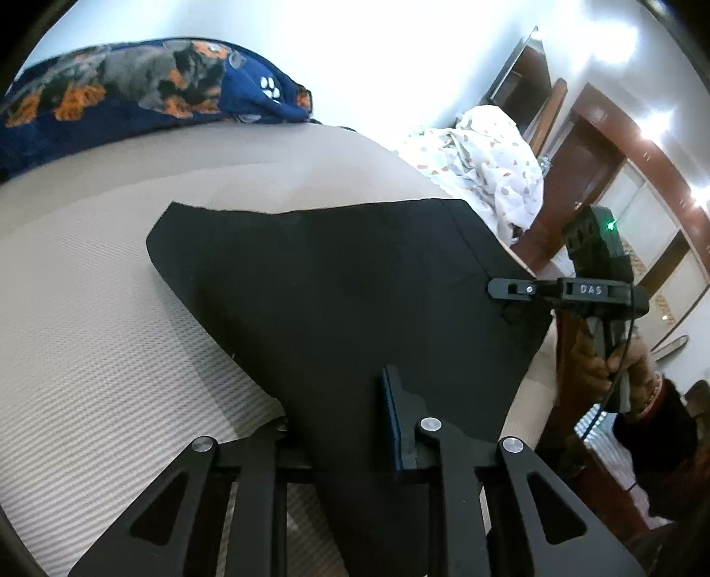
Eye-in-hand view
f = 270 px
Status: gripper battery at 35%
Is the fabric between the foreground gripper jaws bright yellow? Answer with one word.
No

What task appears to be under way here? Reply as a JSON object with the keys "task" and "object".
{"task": "handling or folding cloth with grippers", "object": "dark fabric"}

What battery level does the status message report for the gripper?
35%

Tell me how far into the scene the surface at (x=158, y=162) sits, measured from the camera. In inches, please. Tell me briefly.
Depth: 8.8in.

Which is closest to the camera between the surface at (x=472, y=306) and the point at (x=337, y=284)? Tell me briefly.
Closer: the point at (x=337, y=284)

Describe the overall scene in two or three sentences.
A dark piece of fabric lies on a pale, textured padded surface in an indoor room, with black gripper jaws in the foreground. On the right, a person's hand holds another black gripper device by its handle, near the edge of the fabric. Behind are a blue floral cloth, a bunched white patterned cloth, dark wooden doors and bright ceiling lights.

